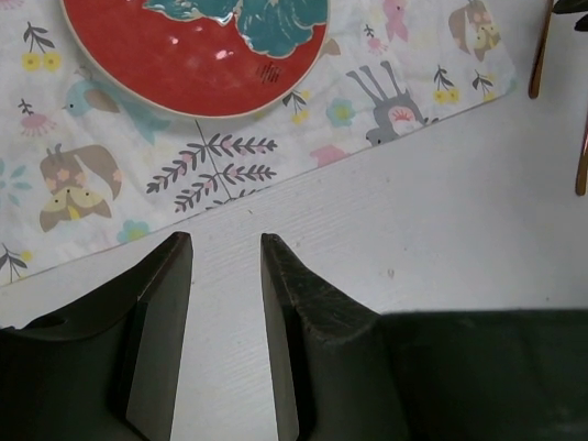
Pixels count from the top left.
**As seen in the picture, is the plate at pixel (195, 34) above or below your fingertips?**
above

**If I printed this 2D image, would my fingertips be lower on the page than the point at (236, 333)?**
no

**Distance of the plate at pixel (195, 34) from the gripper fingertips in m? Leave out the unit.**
0.245

